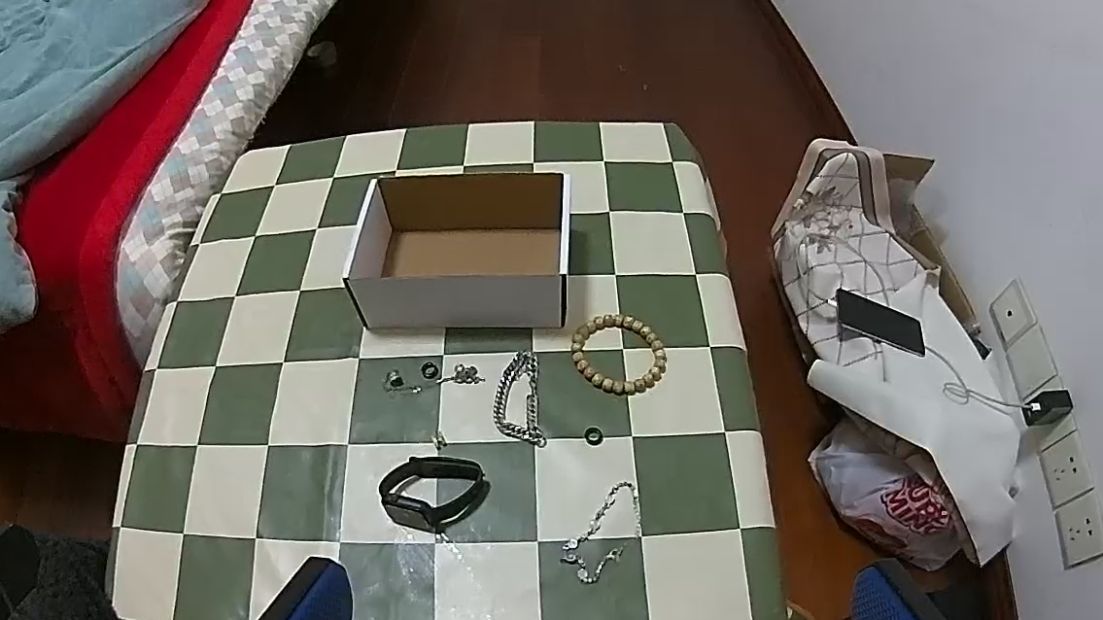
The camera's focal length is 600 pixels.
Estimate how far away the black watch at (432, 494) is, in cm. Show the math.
Actual span ≈ 8.1 cm
Edges: (380, 494), (486, 494)
Span in the image = 486 − 380 = 106 px
Distance = focal length × actual span / span in the image = 600 × 8.1 / 106 = 45.8 cm
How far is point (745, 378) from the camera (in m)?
0.51
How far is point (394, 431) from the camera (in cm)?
46.4
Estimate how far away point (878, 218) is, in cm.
95.7
